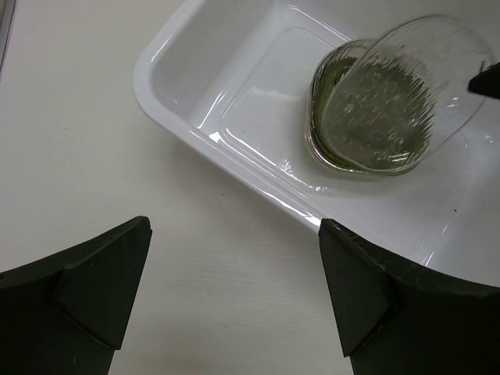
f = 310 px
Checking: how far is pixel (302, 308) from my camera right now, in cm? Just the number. 37.9
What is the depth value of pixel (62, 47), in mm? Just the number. 404
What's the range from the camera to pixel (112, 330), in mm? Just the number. 109
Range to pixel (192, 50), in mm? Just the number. 301
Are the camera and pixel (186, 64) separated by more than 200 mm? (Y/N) Y.
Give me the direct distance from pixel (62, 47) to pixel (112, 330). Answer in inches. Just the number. 16.8
